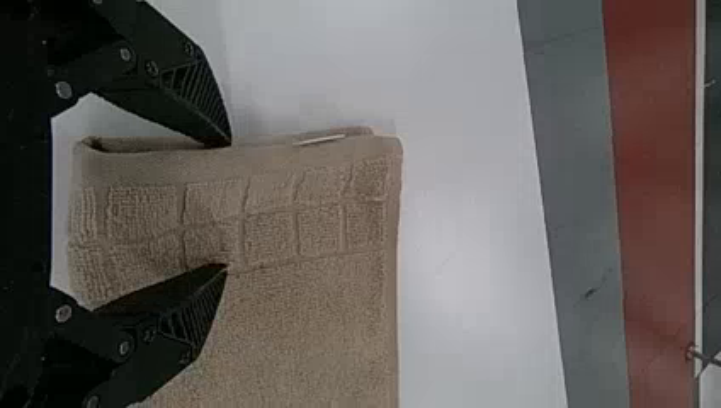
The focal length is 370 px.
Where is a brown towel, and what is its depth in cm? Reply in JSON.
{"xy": [281, 209], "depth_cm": 19.8}
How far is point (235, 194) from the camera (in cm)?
18.6
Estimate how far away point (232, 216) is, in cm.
18.7
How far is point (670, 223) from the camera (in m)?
2.182
